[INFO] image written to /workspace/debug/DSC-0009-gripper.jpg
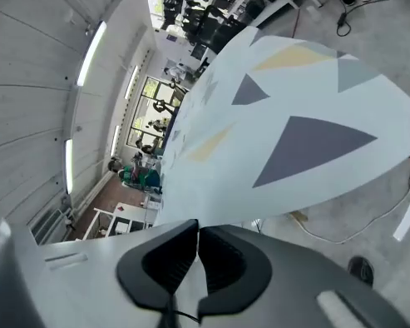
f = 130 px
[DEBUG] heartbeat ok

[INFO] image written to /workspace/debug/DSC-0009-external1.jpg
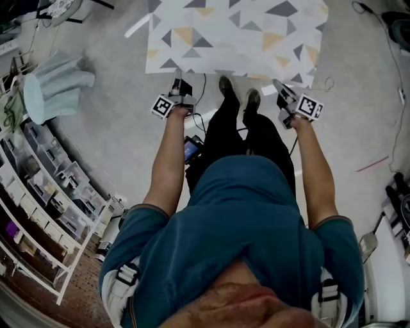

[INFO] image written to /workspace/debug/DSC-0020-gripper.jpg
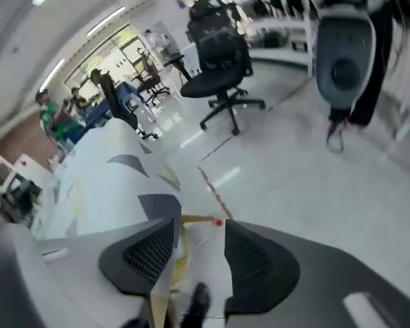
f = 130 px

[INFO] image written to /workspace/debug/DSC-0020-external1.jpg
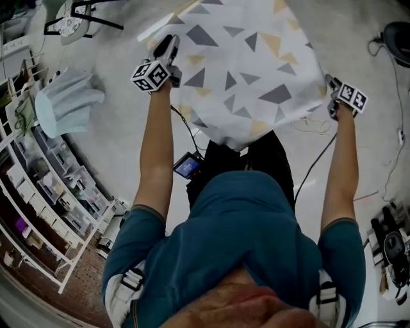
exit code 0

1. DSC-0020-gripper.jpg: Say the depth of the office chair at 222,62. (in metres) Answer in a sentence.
The office chair at 222,62 sits about 0.98 meters away.
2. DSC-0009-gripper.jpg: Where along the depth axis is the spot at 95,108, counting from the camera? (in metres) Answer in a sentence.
It's 2.37 meters away.
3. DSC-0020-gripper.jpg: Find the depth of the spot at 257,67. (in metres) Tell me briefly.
1.64 meters from the camera.
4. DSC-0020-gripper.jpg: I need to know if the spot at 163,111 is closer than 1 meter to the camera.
No
